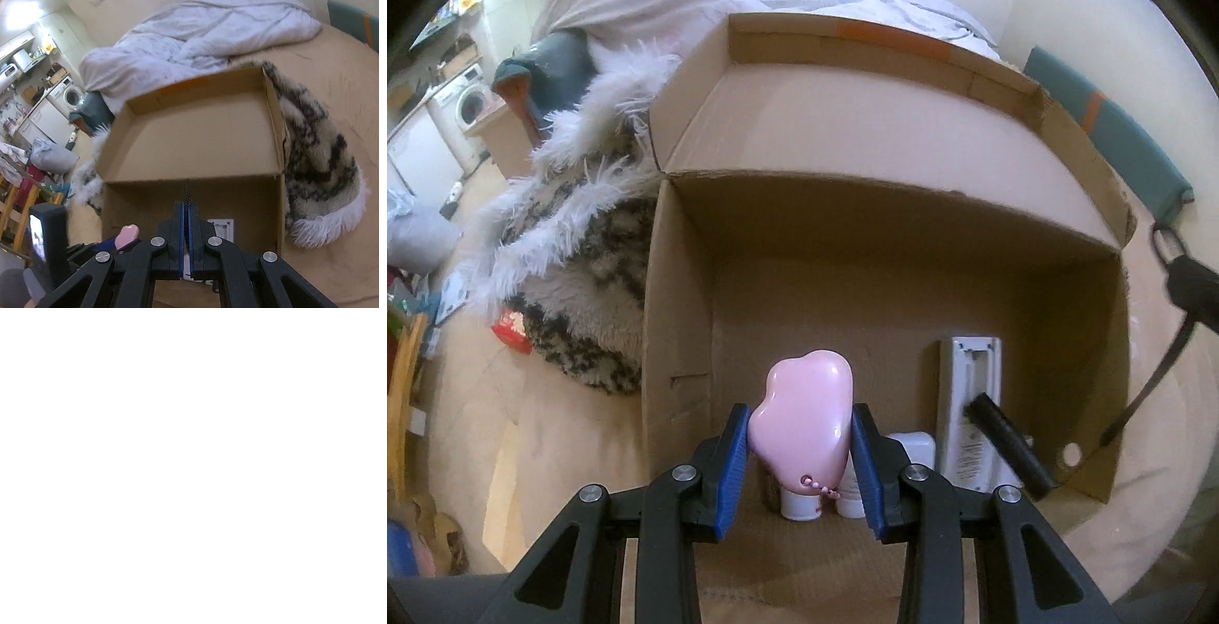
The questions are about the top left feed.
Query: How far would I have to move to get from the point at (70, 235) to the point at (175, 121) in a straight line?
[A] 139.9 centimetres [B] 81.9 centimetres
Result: [A]
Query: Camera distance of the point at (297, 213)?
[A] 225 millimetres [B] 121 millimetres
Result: [A]
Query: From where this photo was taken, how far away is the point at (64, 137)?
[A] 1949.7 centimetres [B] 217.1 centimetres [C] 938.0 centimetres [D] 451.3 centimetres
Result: [B]
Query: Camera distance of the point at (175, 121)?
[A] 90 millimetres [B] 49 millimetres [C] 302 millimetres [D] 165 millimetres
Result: [C]
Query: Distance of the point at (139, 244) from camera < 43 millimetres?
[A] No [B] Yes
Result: [A]
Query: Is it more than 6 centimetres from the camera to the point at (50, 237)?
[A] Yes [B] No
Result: [A]
